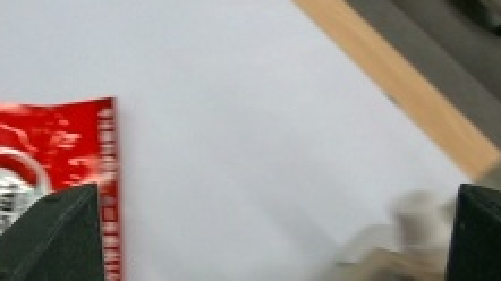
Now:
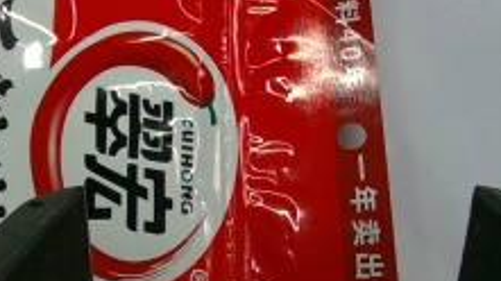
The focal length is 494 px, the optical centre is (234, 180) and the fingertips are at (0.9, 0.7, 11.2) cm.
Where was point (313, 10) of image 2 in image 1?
[91, 146]
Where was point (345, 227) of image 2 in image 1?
[101, 240]
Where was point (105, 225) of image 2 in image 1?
out of view
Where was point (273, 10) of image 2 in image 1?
[72, 146]
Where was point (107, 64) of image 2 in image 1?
out of view
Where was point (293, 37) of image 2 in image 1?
[81, 158]
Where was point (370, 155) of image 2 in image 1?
[114, 209]
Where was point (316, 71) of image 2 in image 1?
[91, 173]
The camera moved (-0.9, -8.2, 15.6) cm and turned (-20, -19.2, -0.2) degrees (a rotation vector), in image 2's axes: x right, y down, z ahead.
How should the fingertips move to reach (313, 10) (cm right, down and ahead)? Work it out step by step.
Match in image 1: (91, 146)
Lens distortion: small
Without the rotation = (91, 146) rotated by (20, 19.2, 0.2) degrees = (258, -36)
Shift in x = 258 - 313 = -55 px
Pixels from centre = 258 - 234 = 24 px
Depth = (focal length × move right - pixels from centre × move ahead) / shift = (494 × (-0.9) - 24 × 15.6) / (-55) = (-444.6 - 374.4) / (-55) = -819 / (-55) = 14.9 cm
Right of the camera = (x - centre x) × depth / focal length = (313 - 234) × 14.9 / 494 = 2.4 cm
Down from the camera = (y - centre y) × depth / focal length = (10 - 180) × 14.9 / 494 = -5.1 cm
Offset = (right, down, depth) - fingertips = (2.4, -5.1, 14.9) - (0.9, 0.7, 11.2) = (1.5, -5.8, 3.7) cm
Would the fingertips close on that exact spot? no
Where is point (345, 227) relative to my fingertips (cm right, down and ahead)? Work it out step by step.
Match in image 1: (101, 240)
Lens distortion: small
Without the rotation = (101, 240) rotated by (20, 19.2, 0.2) degrees = (271, 64)
Shift in y = 64 - 227 = -163 px
Pixels from centre = 64 - 180 = -116 px
Depth = (focal length × move down - pixels from centre × move ahead) / shift = (494 × (-8.2) - (-116) × 15.6) / (-163) = (-4050.8 - (-1809.6)) / (-163) = -2241.2 / (-163) = 13.7 cm
Right of the camera = (x - centre x) × depth / focal length = (345 - 234) × 13.7 / 494 = 3.1 cm
Down from the camera = (y - centre y) × depth / focal length = (227 - 180) × 13.7 / 494 = 1.3 cm
Offset = (right, down, depth) - fingertips = (3.1, 1.3, 13.7) - (0.9, 0.7, 11.2) = (2.2, 0.6, 2.5) cm
Would the fingertips close on that exact spot? no
